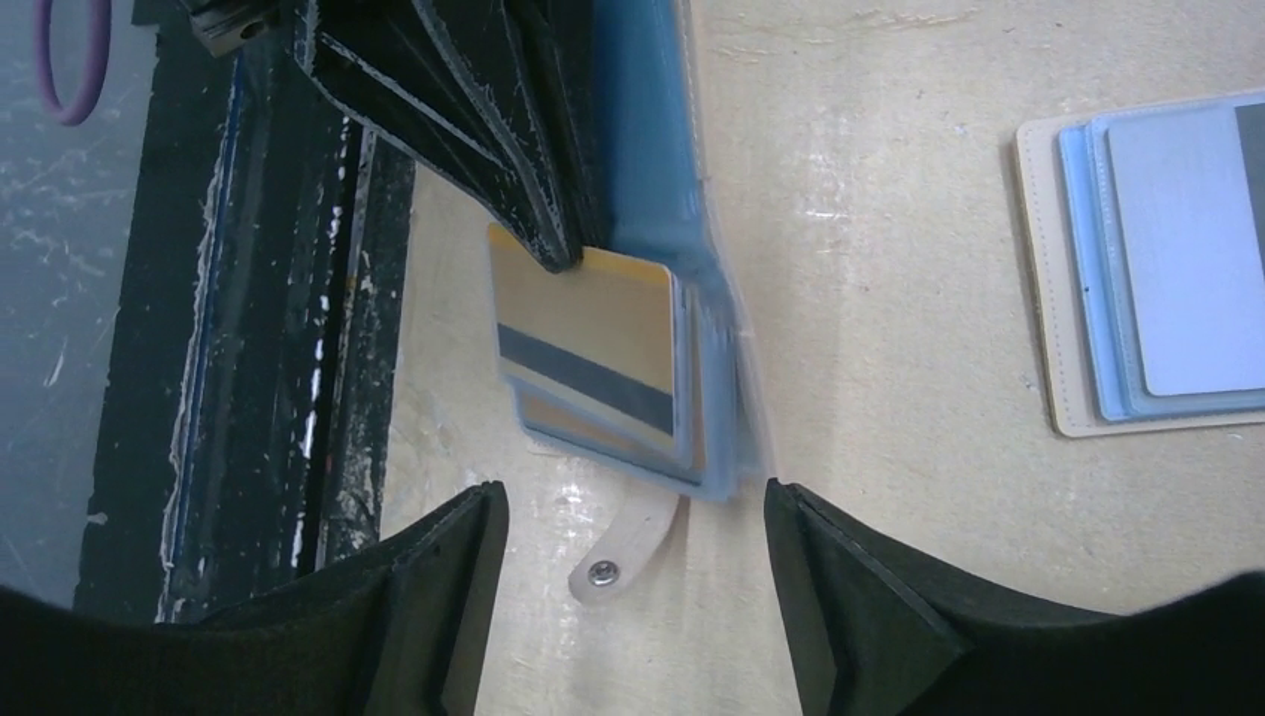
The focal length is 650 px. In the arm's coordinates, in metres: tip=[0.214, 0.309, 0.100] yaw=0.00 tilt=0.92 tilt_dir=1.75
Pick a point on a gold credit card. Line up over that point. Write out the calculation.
Gold credit card: pixel (589, 351)
Where the gripper would land: (693, 504)
Gap right in the picture ≈ -0.022 m
Gap up in the picture ≈ 0.047 m
Picture right, in the arm's axes = (cos(yaw), sin(yaw)) = (cos(0.00), sin(0.00)) = (1.000, 0.000)
Picture up, in the arm's axes = (-sin(yaw), cos(yaw)) = (0.000, 1.000)
Move = gap right · picture right + gap up · picture up = -0.022 · (1.000, 0.000) + 0.047 · (0.000, 1.000) = (-0.022, 0.047) m
Target = tip + move = (0.214, 0.309) + (-0.022, 0.047) = (0.192, 0.356) m
Length of the move = √((-0.022)² + 0.047²) = 0.052 m
Already lined up (within 0.02 m)? 0.052 ≥ 0.02, so no
